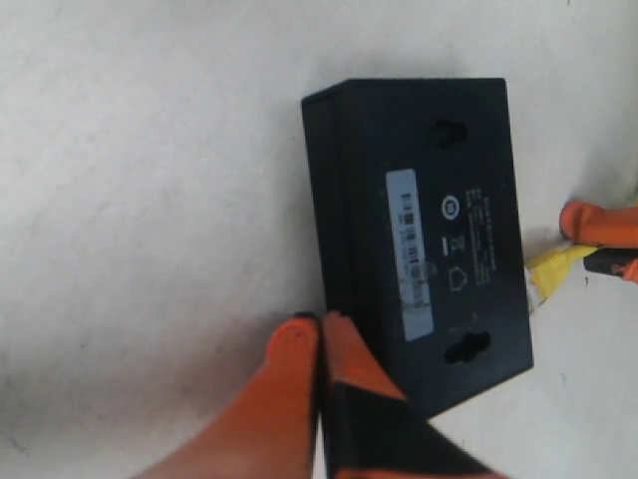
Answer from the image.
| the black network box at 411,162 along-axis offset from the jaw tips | 0.5in |
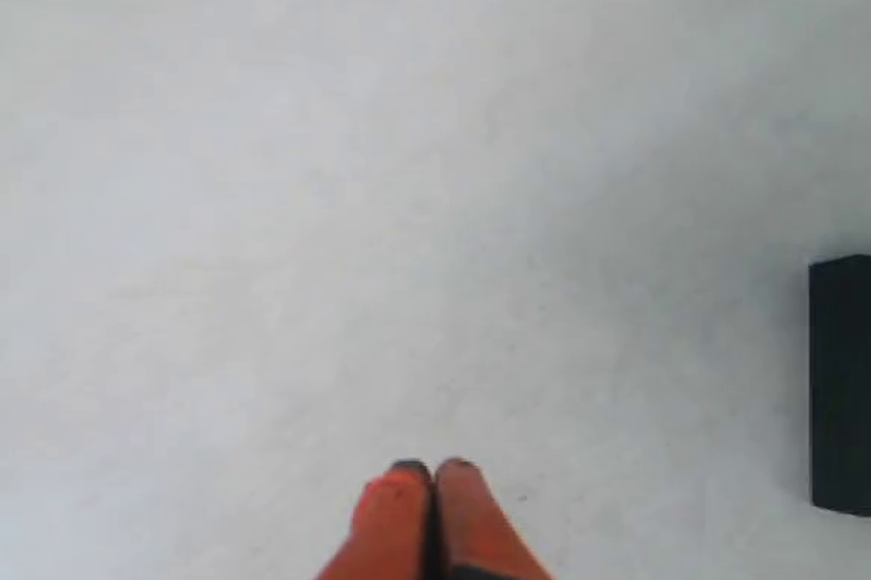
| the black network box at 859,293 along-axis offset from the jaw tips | 5.1in |
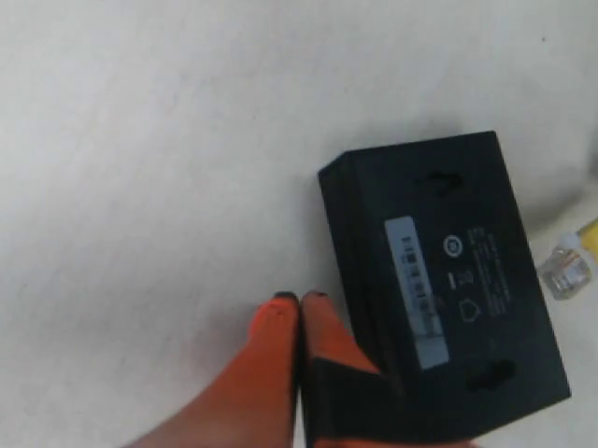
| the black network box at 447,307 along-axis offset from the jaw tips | 0.3in |
